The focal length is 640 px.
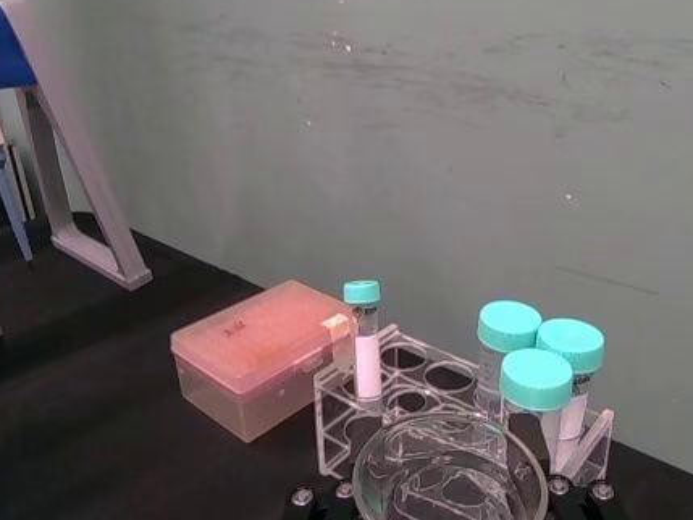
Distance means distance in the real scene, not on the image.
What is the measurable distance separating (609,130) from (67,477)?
0.558 m

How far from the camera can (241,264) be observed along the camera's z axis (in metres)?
1.191

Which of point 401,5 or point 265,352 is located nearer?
point 265,352

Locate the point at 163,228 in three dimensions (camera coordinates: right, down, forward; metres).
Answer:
(-0.374, -0.067, 1.342)

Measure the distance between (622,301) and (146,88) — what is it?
0.923 metres

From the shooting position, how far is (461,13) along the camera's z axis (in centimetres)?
69.3

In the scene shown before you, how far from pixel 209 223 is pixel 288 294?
2.401 ft

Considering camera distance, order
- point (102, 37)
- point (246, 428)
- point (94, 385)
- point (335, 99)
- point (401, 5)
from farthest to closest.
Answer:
point (102, 37) > point (335, 99) > point (401, 5) > point (94, 385) > point (246, 428)

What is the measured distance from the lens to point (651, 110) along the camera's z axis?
0.589 metres

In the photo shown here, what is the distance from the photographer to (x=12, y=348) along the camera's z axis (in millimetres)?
569

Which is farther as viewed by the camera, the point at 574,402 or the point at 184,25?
the point at 184,25

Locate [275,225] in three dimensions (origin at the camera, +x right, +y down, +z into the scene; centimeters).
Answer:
(-11.7, -5.9, 107.5)

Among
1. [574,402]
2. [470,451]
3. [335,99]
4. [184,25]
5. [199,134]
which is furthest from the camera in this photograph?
[199,134]

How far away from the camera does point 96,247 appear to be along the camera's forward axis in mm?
718

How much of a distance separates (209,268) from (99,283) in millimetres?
108

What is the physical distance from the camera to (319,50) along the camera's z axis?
86.0 cm

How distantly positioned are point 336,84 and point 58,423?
1.830 ft

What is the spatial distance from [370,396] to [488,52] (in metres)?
0.459

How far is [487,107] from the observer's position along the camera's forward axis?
714mm

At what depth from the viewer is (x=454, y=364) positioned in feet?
1.315

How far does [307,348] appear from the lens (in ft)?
1.507

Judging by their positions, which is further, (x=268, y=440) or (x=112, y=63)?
(x=112, y=63)

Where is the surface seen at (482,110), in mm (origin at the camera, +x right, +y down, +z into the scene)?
(157, -174, 719)
